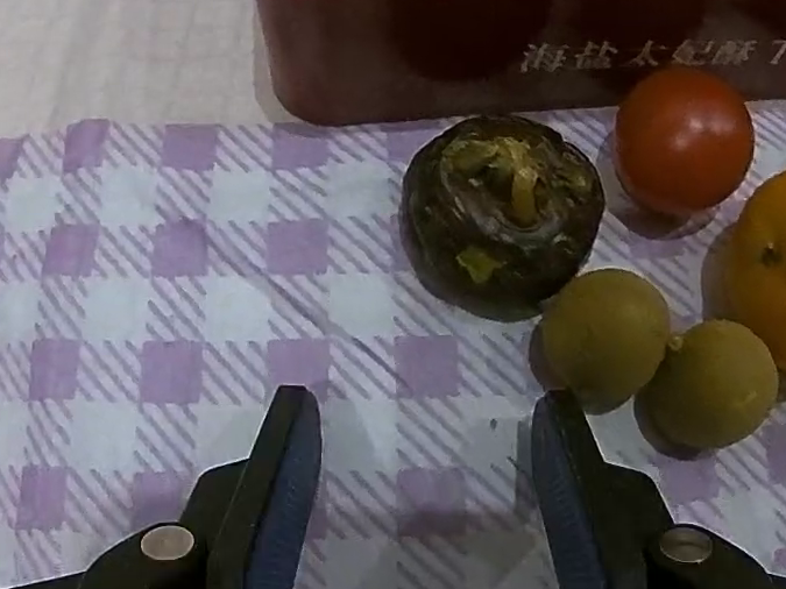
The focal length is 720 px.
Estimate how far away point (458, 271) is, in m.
0.134
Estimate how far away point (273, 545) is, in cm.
8.6
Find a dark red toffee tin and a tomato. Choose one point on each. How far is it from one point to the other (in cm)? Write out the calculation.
Dark red toffee tin: at (652, 51), depth ≈ 14.9 cm
Tomato: at (684, 141), depth ≈ 13.6 cm
Difference in the image plane ≈ 2.1 cm
Depth difference = 14.9 − 13.6 = 1.3 cm
Straight-line distance = √(difference in the image plane² + depth difference²) = √(2.1² + 1.3²) = 2.5 cm
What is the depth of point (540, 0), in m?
0.131
